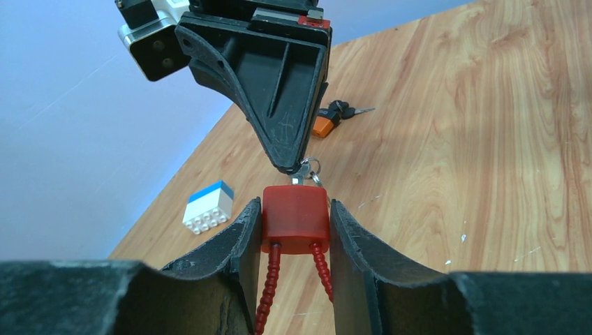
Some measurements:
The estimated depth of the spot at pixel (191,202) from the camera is 46.3 centimetres.
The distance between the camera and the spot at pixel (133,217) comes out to 60.0 centimetres.
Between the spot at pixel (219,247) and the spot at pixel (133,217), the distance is 60.4 centimetres.
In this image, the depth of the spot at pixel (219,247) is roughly 8.7 centimetres.
